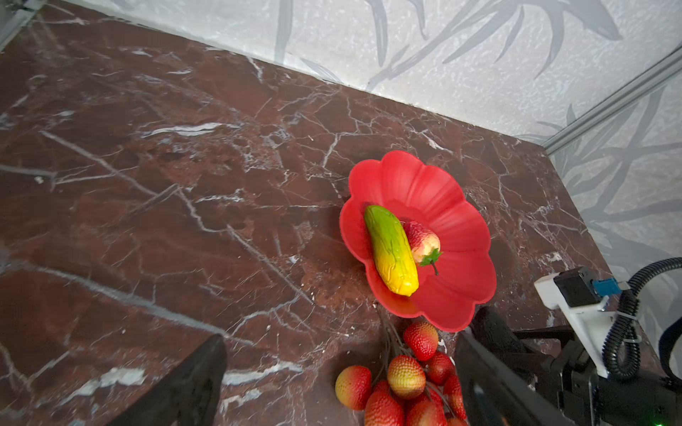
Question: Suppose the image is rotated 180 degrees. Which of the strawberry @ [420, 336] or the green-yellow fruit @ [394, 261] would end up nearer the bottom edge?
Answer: the green-yellow fruit

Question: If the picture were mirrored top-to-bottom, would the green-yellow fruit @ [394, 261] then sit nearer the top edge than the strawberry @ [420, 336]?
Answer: no

